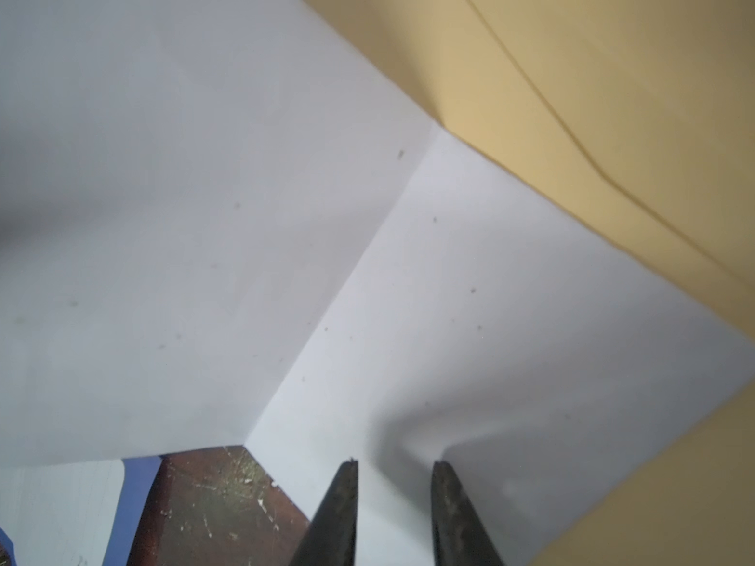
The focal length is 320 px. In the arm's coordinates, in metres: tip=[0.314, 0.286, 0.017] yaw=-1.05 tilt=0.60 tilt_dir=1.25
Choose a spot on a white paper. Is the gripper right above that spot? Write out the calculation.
White paper: at (500, 350)
Spot straight below the gripper: (403, 464)
Gap right in the picture ~ 0.029 m
Gap up in the picture ~ 0.036 m
Picture right, in the arm's axes = (cos(yaw), sin(yaw)) = (cos(-1.05), sin(-1.05)) = (0.498, -0.867)
Picture up, in the arm's axes = (-sin(yaw), cos(yaw)) = (0.867, 0.498)
Move = gap right * picture right + gap up * picture up = 0.029 * (0.498, -0.867) + 0.036 * (0.867, 0.498) = (0.046, -0.007) m
Target = tip + move = (0.314, 0.286) + (0.046, -0.007) = (0.360, 0.279) m
Distance to move = sqrt(0.046**2 + (-0.007)**2) = 0.047 m
Lined up (within 0.02 m)? 0.047 >= 0.02, so no
